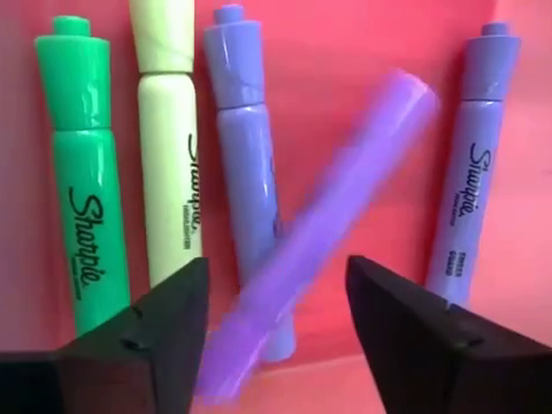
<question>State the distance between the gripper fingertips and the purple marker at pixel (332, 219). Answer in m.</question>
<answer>Approximately 0.023 metres</answer>
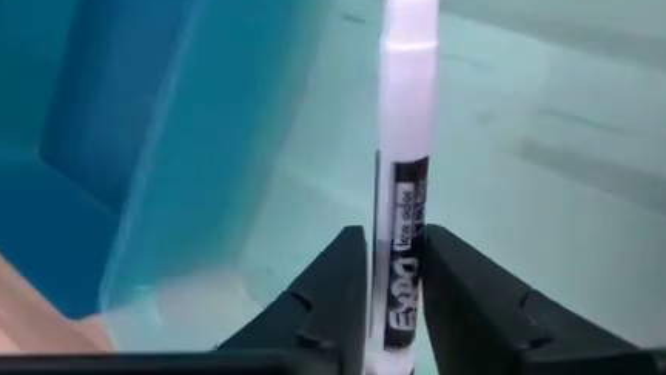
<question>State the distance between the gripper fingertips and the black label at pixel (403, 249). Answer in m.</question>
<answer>Approximately 0.016 metres</answer>
